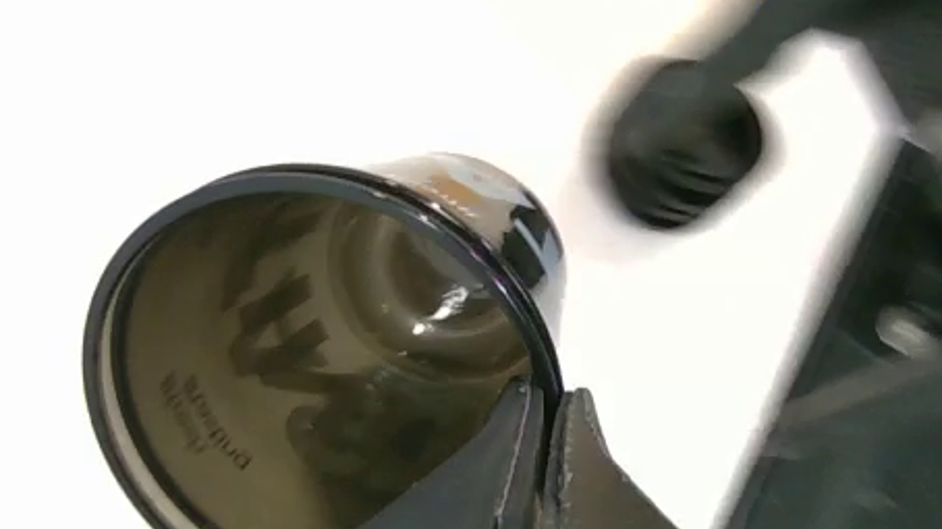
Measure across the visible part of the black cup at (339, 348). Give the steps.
Actual size ≈ 8.6 cm
Opposite edges: (86, 367), (555, 333)
Apparent size = √((555 − 86)² + (367 − 333)²) = 470 px
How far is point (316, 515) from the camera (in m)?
0.174
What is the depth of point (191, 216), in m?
0.144
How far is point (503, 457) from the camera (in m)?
0.104
